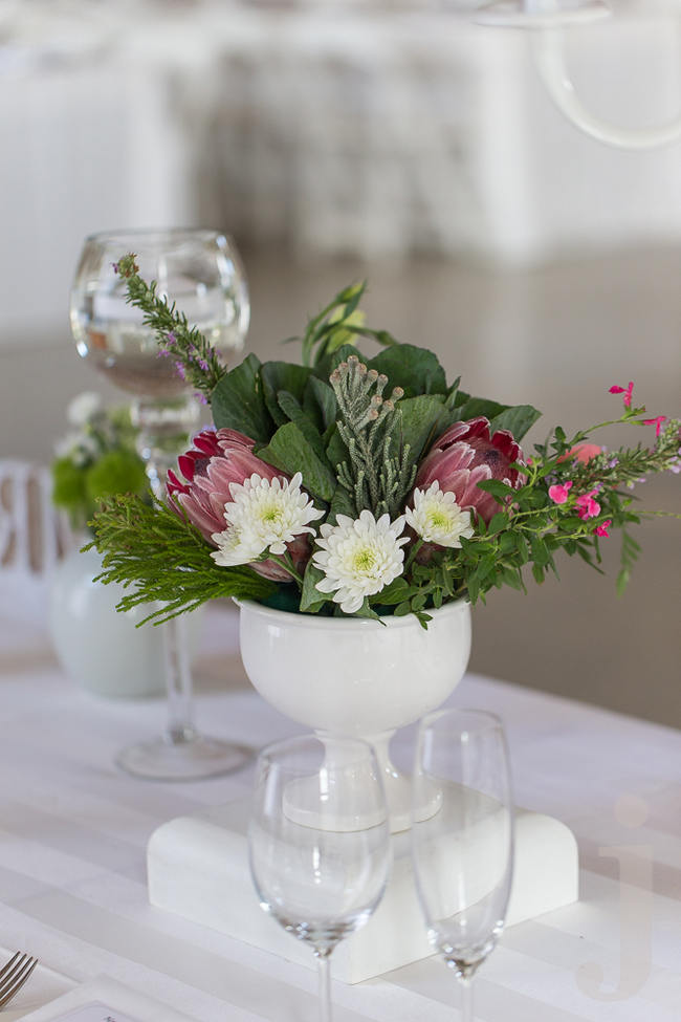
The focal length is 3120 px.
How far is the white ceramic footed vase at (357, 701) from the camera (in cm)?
192.1
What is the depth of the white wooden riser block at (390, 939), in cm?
195.6
